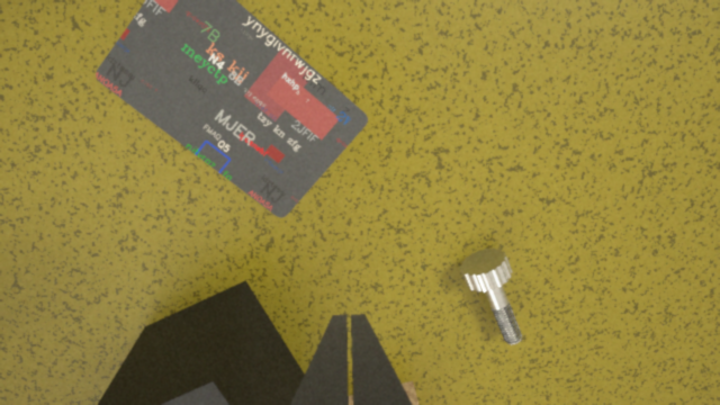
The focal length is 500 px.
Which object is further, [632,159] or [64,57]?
[632,159]

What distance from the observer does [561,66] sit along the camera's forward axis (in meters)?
0.19

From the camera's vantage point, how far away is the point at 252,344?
189mm

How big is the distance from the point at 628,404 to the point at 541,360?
5.4 cm

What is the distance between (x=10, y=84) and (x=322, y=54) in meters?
0.11

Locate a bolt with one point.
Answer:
[489, 279]

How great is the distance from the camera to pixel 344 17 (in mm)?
179

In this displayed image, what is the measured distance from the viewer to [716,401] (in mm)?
248

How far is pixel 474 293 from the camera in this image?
0.720 ft

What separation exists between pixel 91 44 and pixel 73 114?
0.03 metres

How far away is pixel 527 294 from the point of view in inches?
8.71

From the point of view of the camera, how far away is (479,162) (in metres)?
0.20

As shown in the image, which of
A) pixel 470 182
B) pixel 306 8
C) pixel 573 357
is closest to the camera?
pixel 306 8

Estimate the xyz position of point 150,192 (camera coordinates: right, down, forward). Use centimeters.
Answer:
(-8.2, -0.4, 19.6)

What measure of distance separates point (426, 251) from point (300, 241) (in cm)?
5.3

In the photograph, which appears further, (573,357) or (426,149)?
(573,357)

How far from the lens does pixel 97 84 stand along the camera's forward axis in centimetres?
18.2

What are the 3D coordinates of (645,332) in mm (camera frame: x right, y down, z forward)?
(131, 60, 232)

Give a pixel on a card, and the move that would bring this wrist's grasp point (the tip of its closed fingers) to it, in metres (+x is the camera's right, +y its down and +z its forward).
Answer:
[233,96], offset (-0.044, -0.068, 0.067)
